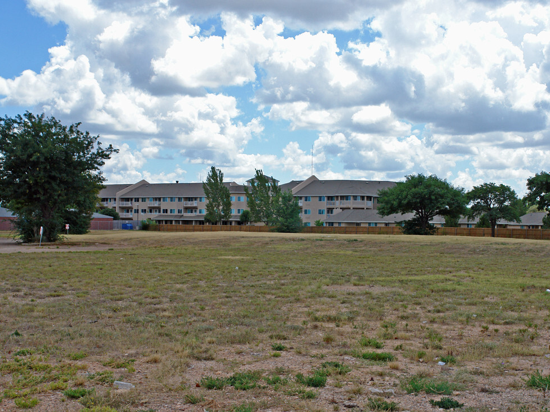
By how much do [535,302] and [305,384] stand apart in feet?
30.3

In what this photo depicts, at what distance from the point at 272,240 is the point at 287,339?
39014 millimetres

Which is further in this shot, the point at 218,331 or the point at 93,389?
the point at 218,331

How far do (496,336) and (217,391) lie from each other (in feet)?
18.9

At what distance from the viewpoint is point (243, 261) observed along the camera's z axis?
27.6m

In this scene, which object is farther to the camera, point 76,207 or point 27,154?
point 76,207

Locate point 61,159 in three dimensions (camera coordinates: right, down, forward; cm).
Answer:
(-1750, -385, 4285)

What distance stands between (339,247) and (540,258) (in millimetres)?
15988

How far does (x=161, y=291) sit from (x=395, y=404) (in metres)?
10.9

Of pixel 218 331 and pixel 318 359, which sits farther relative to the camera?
pixel 218 331

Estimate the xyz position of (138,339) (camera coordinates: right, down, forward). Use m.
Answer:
(-2.37, 2.33, 9.02)

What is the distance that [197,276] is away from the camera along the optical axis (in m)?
19.6

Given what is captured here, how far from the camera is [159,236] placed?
56912mm

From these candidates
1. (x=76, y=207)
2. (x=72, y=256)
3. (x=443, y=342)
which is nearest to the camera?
(x=443, y=342)

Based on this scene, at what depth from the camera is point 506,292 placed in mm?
15115

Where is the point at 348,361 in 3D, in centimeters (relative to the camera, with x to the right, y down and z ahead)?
(112, 238, 776)

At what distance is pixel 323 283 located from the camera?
17658 millimetres

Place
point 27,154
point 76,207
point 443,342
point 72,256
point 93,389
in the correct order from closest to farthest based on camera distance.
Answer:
point 93,389
point 443,342
point 72,256
point 27,154
point 76,207

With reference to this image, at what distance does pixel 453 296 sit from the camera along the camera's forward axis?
47.5 feet

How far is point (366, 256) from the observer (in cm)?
3257

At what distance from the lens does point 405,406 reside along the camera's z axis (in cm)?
577

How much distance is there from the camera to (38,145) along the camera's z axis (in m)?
42.4

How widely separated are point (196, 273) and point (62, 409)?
586 inches
